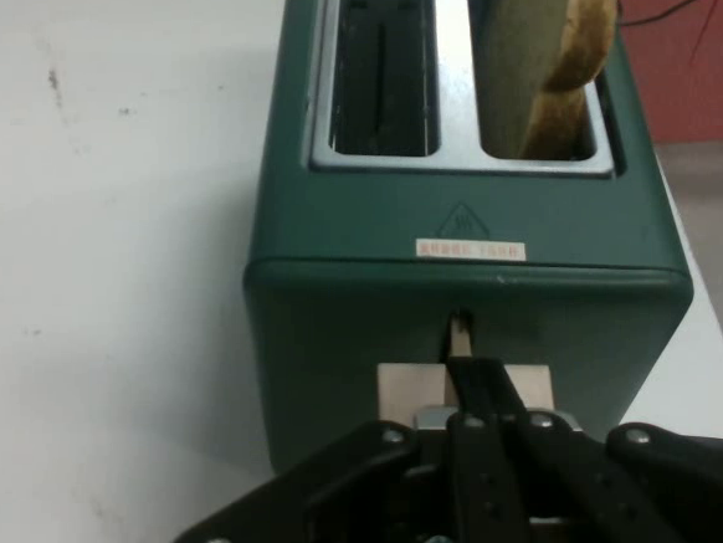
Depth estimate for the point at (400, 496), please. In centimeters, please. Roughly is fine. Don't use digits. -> Thirteen centimetres.
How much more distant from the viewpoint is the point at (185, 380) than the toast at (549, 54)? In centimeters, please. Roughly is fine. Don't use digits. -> Thirteen centimetres.
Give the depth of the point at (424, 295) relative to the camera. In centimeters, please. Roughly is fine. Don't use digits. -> Twenty-one centimetres.
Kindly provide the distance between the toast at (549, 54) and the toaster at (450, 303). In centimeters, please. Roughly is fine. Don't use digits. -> Eight centimetres.
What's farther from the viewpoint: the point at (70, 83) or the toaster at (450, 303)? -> The point at (70, 83).
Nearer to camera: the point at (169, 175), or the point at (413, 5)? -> The point at (413, 5).
